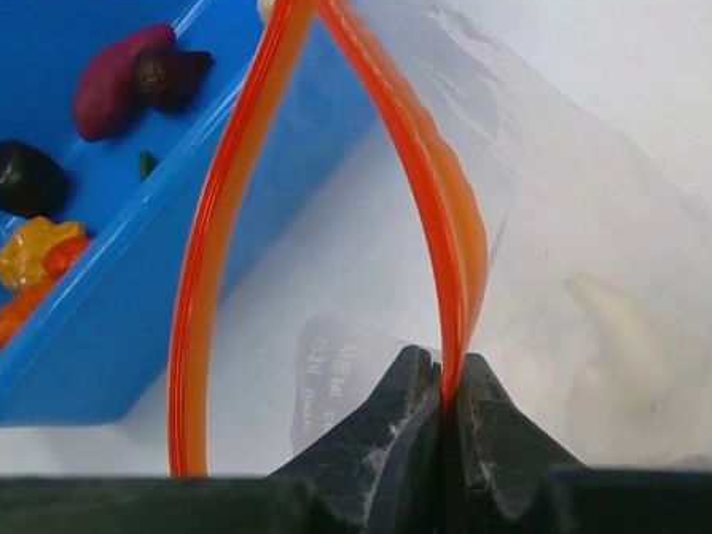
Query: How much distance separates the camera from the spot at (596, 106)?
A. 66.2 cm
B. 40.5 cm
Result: B
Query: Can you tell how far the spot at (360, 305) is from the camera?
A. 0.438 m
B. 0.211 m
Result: A
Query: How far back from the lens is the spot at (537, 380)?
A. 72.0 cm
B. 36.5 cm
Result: B
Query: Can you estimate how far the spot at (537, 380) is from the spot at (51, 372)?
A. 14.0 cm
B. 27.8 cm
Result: B
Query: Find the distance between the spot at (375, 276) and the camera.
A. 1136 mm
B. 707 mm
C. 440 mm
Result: C
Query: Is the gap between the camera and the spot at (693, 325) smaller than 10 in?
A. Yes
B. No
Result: B
